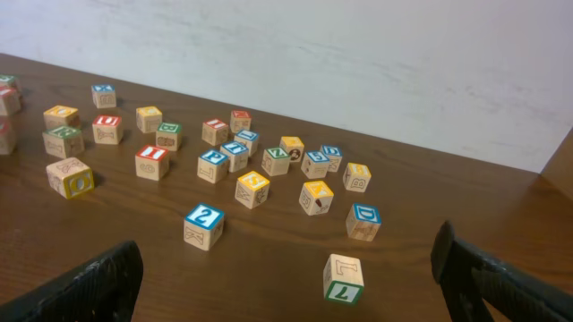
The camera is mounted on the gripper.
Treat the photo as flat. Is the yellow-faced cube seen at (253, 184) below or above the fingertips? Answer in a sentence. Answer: In the photo, the yellow-faced cube seen at (253, 184) is above the fingertips.
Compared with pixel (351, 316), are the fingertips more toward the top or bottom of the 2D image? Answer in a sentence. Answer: The fingertips are nearer the top of the 2D image than pixel (351, 316).
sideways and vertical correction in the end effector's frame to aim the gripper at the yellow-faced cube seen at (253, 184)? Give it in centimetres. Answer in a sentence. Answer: Aligning the claw with the yellow-faced cube seen at (253, 184) in the tool frame takes 3.7 centimetres to the left and 10.1 centimetres down.
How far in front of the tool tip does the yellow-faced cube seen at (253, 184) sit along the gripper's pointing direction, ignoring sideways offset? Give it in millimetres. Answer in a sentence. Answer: Ignoring sideways offset, the yellow-faced cube seen at (253, 184) is ahead of the fingertips along the gripper's pointing direction by 233 millimetres.
